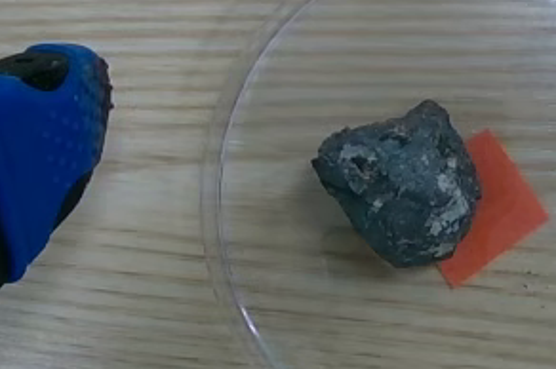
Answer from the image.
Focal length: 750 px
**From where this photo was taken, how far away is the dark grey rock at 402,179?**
Approx. 11.6 centimeters

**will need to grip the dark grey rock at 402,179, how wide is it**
Approx. 2.2 centimeters

